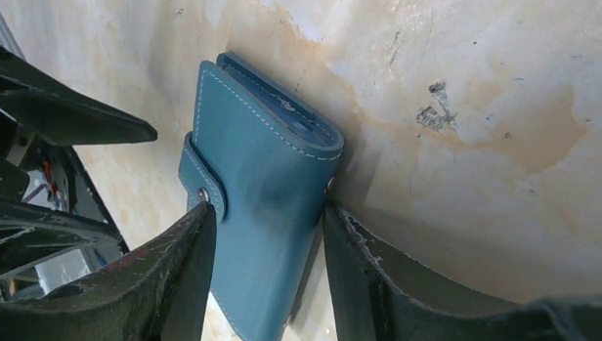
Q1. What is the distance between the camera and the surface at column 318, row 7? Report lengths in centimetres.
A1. ~13.2 cm.

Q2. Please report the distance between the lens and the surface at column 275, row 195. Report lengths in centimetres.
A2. ~14.4 cm.

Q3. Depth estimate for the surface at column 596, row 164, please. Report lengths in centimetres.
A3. ~8.9 cm.

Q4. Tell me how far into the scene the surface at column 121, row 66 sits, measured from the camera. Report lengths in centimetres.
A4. ~27.0 cm.

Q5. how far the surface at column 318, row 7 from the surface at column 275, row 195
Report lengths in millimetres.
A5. ~63 mm.

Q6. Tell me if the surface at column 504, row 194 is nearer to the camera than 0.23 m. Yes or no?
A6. Yes.

